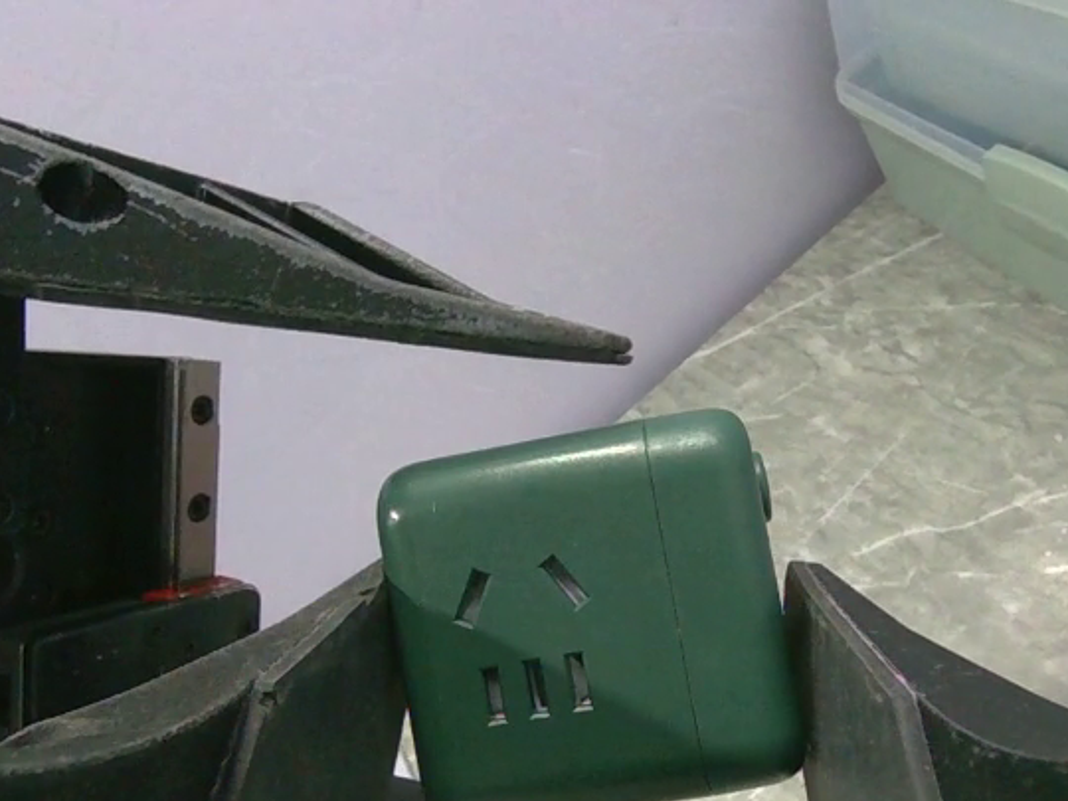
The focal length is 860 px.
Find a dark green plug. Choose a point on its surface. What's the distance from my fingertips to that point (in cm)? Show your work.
Where the fingertips would meet: pixel (607, 579), depth ≈ 14.9 cm
Dark green plug: pixel (574, 544), depth ≈ 12.2 cm
Ahead = object depth − fingertip depth = 12.2 − 14.9 = -2.7 cm
Right of the fingertips ≈ -0.4 cm
Down from the fingertips ≈ -0.8 cm
Total distance = √(ahead² + right² + down²) = √((-2.7)² + (-0.4)² + (-0.8)²) = 2.8 cm
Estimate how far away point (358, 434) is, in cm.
59.2
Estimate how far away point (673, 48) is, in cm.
55.4
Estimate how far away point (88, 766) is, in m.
0.06
